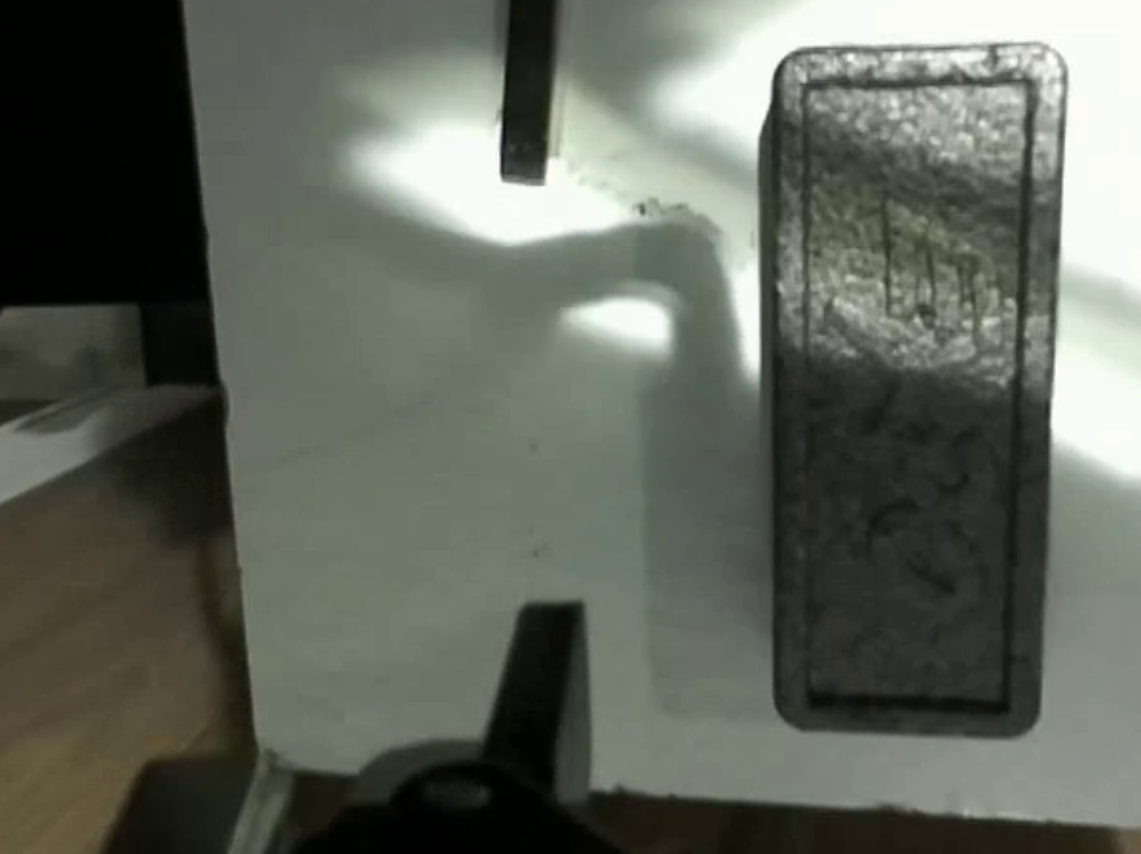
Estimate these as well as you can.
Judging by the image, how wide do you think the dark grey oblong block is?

0.054 m

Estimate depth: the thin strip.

0.279 m

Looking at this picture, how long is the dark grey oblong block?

0.132 m

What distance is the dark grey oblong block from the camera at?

0.264 m

